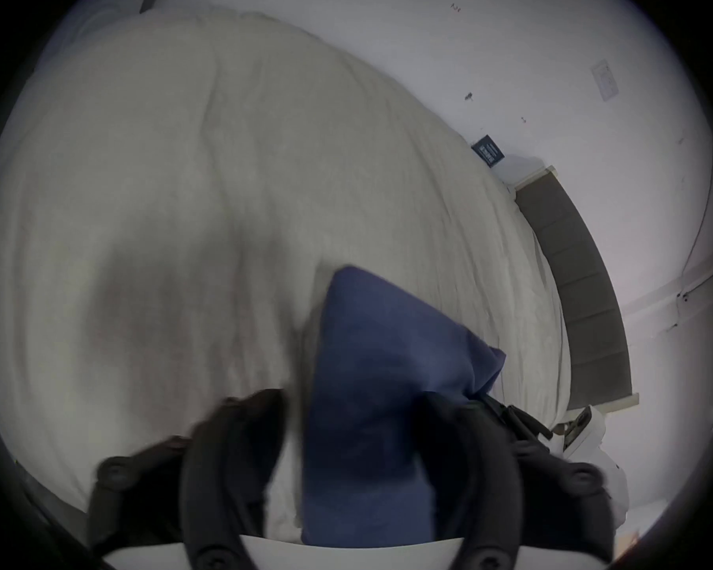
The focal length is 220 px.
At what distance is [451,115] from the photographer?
790 millimetres

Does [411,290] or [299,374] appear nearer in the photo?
[299,374]

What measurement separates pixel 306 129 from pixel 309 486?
0.29 meters

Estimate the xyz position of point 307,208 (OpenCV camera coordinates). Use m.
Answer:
(-0.036, -0.057, 0.157)

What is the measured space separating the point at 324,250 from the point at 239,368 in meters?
0.09

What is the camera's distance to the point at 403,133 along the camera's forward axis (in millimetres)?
333

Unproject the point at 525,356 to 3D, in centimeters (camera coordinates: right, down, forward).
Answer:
(33.6, 13.9, 34.9)

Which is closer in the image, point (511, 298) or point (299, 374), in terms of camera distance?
point (299, 374)

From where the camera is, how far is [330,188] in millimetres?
178

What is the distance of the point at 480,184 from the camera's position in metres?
0.54

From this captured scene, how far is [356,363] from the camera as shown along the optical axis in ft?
0.44

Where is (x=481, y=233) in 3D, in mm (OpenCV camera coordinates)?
(233, -99, 372)

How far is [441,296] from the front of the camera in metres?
0.22

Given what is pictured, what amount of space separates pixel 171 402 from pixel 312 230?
0.446 feet

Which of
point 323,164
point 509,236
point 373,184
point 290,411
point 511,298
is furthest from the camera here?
point 509,236

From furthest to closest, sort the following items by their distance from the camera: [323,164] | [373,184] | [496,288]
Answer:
[496,288], [373,184], [323,164]

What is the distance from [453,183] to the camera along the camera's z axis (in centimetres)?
37.5

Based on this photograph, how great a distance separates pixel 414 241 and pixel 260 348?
179 mm

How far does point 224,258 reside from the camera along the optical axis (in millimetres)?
111

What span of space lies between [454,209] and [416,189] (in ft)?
0.33

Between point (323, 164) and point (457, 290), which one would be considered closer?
point (323, 164)

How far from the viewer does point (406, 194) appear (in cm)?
24.9
